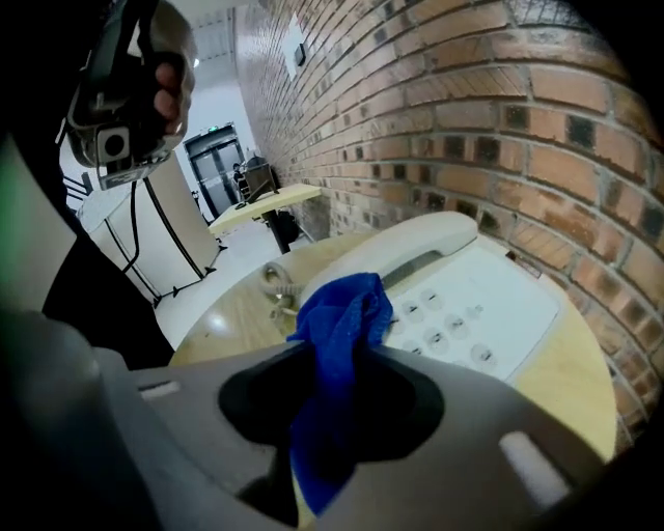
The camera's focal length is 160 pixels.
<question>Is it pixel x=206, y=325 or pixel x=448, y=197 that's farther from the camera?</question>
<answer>pixel x=448, y=197</answer>
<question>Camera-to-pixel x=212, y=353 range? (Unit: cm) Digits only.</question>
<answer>16.3</answer>
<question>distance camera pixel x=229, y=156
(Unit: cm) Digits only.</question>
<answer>380.6</answer>
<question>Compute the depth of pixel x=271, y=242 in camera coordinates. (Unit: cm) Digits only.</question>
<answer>214.3</answer>
